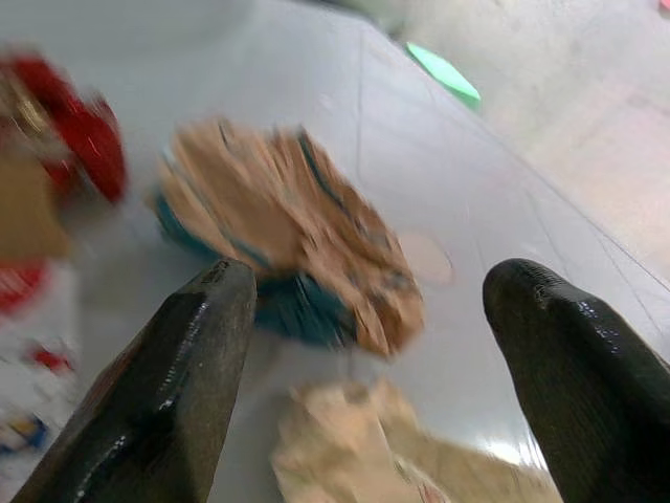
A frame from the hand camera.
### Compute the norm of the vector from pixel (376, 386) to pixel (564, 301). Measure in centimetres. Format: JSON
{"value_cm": 12.0}

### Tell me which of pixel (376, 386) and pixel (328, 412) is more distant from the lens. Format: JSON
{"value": "pixel (376, 386)"}

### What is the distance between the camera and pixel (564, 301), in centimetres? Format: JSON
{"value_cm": 7.5}

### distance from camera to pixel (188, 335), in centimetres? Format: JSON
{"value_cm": 6.5}

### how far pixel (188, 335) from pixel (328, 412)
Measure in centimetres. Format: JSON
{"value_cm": 10.3}

